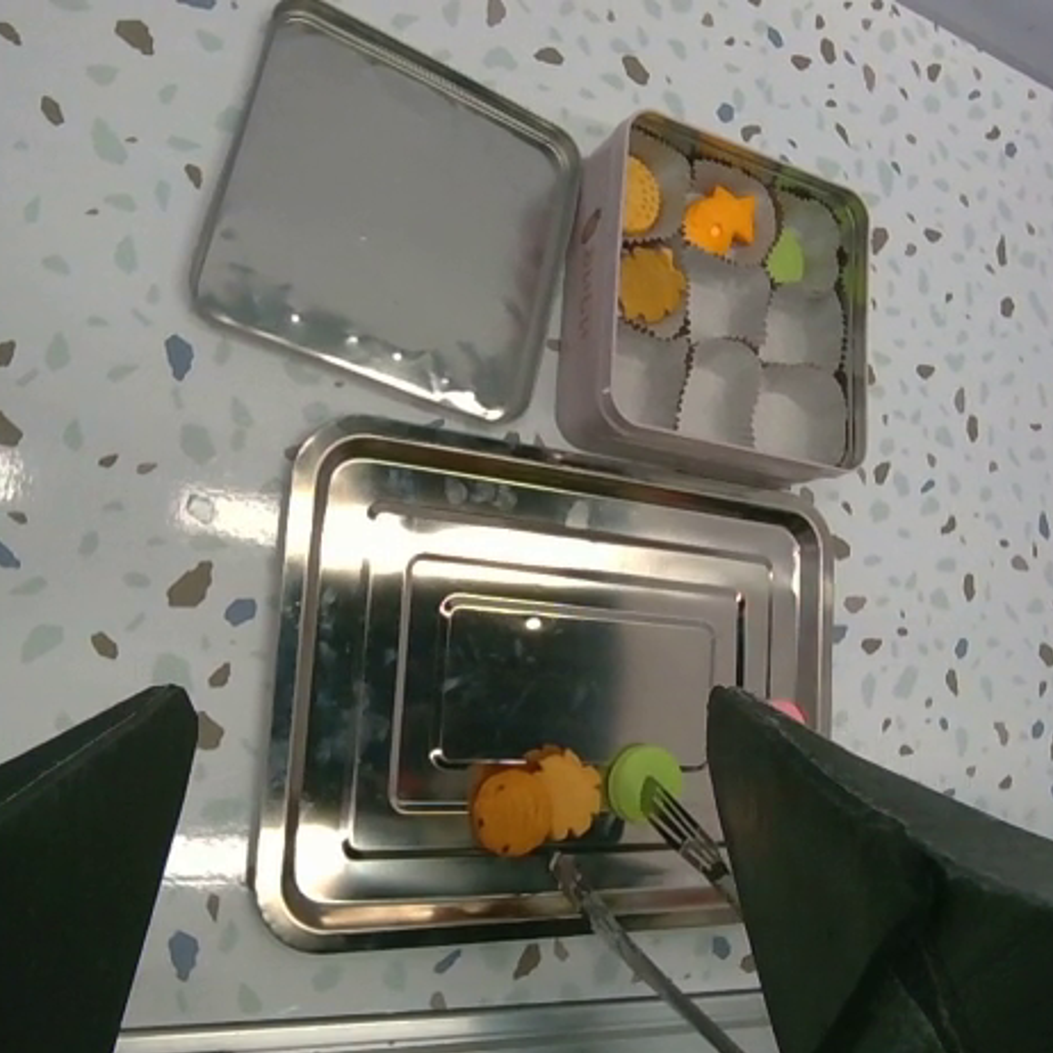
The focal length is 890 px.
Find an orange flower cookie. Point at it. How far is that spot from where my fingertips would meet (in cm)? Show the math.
Where the fingertips would meet: at (446, 701), depth: about 14.8 cm
Orange flower cookie: at (650, 283), depth: about 50.5 cm
Forward = object depth - fingertip depth = 50.5 - 14.8 = 35.7 cm
Right of the fingertips: about 9.6 cm
Down from the fingertips: about -17.8 cm
Straight-line distance = sqrt(forward^2 + right^2 + down^2) = sqrt(35.7^2 + 9.6^2 + (-17.8)^2) = 41.0 cm
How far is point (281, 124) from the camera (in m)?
0.450
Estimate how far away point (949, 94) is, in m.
0.681
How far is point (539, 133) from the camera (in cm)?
51.5
